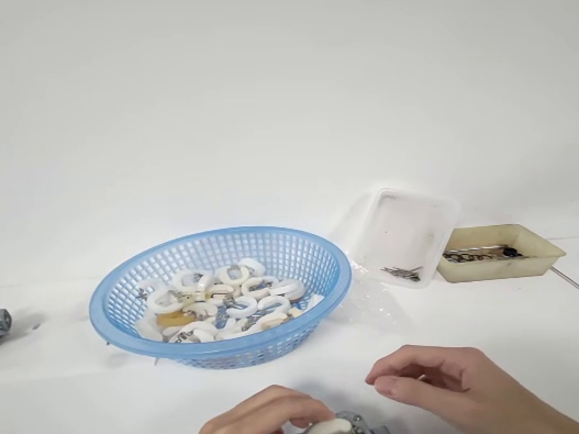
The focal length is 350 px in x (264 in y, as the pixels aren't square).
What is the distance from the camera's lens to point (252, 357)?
1.106 ft

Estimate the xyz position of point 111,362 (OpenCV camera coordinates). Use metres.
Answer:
(-0.201, 0.219, 0.399)

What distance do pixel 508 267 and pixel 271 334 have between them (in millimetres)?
363

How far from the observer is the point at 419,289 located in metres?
0.46

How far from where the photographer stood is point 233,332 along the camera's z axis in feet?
1.28

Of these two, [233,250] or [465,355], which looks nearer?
[465,355]

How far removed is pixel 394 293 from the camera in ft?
1.50

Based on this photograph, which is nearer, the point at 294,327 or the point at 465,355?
the point at 465,355

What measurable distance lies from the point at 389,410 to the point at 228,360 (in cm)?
16.4

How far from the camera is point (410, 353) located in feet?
0.81

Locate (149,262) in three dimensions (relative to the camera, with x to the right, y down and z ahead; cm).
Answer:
(-18.4, 8.1, 47.6)

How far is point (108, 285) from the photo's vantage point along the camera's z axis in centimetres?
40.4

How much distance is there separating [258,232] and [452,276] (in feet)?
0.96

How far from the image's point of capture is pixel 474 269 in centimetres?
46.7

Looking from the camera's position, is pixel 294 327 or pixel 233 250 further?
pixel 233 250

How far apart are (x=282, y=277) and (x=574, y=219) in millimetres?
529

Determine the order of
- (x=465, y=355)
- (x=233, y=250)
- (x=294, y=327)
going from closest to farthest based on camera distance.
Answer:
(x=465, y=355) → (x=294, y=327) → (x=233, y=250)

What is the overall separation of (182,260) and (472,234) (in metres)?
0.47

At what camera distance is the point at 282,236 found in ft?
1.69

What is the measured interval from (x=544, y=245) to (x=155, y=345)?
1.807ft

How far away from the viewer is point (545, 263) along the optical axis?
46.2 centimetres

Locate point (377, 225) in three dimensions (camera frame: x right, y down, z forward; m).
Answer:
(0.135, 0.017, 0.525)

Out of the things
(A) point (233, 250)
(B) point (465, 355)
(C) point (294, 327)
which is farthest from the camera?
(A) point (233, 250)
